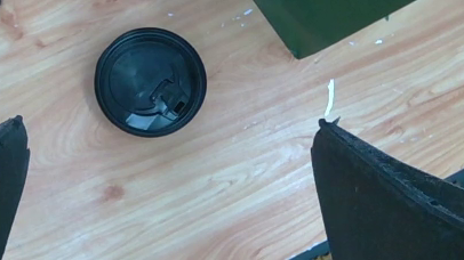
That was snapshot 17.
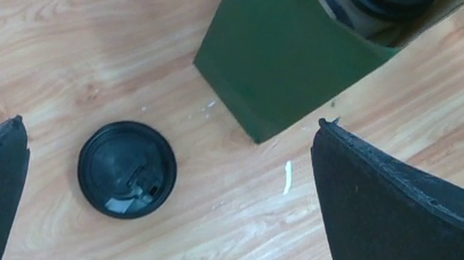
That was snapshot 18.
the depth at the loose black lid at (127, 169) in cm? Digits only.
46.7
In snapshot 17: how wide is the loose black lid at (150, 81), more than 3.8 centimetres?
Yes.
